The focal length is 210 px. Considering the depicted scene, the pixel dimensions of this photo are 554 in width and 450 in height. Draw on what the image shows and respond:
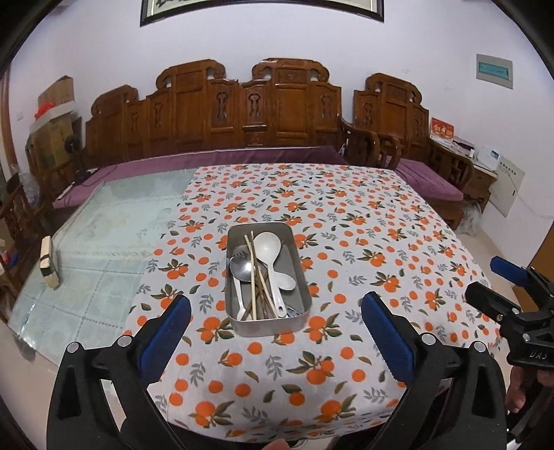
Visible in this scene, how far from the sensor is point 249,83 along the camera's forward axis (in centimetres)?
115.8

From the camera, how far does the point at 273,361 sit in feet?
0.87

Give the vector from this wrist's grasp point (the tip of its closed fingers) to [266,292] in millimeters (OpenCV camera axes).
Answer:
(-17, 57, 207)

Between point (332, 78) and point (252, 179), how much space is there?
3.726ft

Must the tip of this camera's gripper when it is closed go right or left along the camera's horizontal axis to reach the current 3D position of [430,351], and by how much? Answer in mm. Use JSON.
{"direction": "right", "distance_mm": 59}

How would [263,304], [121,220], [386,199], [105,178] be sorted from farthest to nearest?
[105,178] > [386,199] > [121,220] > [263,304]

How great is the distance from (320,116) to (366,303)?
4.822 ft

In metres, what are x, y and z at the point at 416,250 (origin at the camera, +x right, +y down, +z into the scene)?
(0.345, 0.038, 0.444)

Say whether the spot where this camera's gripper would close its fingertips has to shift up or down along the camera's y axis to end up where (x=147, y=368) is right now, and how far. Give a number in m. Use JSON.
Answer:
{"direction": "down", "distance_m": 0.017}

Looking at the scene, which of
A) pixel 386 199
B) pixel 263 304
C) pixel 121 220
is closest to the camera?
pixel 263 304

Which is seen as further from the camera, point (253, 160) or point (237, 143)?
point (237, 143)

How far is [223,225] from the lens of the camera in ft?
1.65

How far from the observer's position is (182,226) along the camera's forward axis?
0.50 m

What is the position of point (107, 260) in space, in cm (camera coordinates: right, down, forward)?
(-41.8, 6.1, 40.2)

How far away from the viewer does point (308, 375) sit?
24.8cm

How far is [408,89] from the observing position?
113.1 cm

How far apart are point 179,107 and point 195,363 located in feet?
5.05

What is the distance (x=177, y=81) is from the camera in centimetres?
108.5

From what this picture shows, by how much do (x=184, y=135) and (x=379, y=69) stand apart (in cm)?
152.6

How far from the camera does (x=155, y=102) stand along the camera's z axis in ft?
3.74

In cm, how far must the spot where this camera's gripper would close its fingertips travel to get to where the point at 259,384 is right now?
20.0

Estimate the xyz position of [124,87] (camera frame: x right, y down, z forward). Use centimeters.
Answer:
(-117.6, -115.0, 101.9)

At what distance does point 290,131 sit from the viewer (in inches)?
51.78

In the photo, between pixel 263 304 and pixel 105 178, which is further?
pixel 105 178

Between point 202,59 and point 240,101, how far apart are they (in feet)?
1.52

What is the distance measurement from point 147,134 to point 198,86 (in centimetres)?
51.5

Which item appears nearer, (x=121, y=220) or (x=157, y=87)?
(x=121, y=220)
